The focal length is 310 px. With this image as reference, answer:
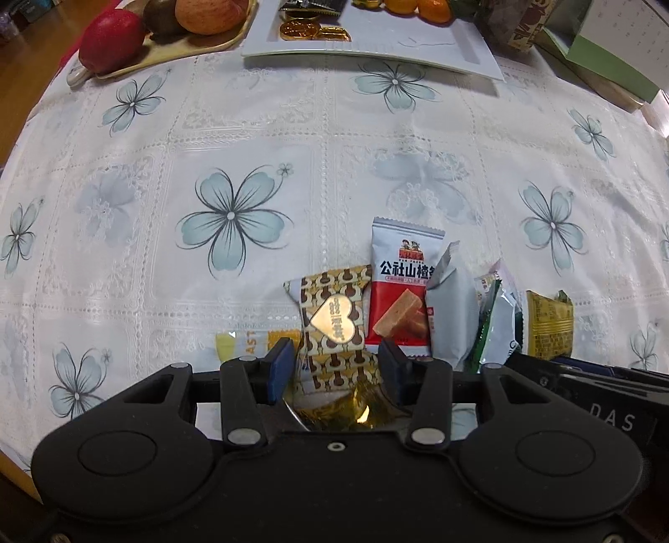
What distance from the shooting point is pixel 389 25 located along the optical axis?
0.262m

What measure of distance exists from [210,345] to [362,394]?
0.316 ft

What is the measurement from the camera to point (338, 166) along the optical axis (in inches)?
8.41

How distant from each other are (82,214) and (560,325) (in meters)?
0.372

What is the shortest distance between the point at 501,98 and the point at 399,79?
110 mm

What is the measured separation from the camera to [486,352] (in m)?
0.153

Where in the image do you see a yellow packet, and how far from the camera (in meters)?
(548, 321), 0.165 meters

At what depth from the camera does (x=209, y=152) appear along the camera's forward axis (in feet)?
0.695

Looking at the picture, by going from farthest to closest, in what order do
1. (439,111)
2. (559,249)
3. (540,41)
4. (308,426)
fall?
1. (540,41)
2. (439,111)
3. (559,249)
4. (308,426)

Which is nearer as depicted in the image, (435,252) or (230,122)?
(435,252)

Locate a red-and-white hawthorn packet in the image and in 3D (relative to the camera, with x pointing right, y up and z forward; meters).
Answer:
(397, 284), at (0.035, -0.007, 0.181)

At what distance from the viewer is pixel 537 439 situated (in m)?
0.051

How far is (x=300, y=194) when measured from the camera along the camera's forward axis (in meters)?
0.207

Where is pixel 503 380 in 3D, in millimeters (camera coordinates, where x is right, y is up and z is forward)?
(53, -35, 85)

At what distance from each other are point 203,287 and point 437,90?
0.258 m

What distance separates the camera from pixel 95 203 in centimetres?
19.7

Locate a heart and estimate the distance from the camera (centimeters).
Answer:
(334,321), 17.4 centimeters

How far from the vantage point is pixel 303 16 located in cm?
24.9

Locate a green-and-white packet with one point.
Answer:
(497, 329)

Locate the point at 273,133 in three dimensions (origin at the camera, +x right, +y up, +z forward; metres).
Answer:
(-0.049, 0.106, 0.218)

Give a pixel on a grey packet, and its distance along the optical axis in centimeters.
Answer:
[452, 309], 16.1 centimeters

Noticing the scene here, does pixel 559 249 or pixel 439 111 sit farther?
pixel 439 111

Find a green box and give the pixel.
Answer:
[606, 54]
